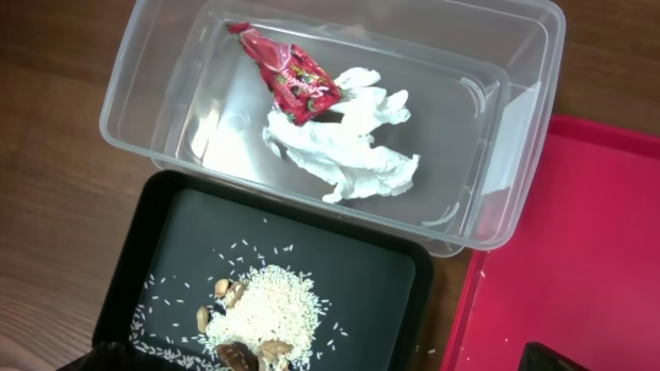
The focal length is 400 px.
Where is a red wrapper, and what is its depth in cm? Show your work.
Pixel: (291, 71)
Endpoints: (265, 81), (299, 47)
Size in the image = √((299 − 265)² + (81 − 47)²) = 48 px
Physical size ≈ 4.6 cm
Depth = focal length × physical size / size in the image = 400 × 4.6 / 48 = 38.3 cm
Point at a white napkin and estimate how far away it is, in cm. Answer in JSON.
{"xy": [352, 140], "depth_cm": 34.4}
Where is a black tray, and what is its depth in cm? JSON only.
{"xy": [357, 277], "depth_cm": 37.2}
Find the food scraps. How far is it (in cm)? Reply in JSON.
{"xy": [262, 312], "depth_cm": 37.3}
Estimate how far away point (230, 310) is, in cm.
37.7
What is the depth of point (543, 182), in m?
0.365
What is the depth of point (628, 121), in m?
0.366
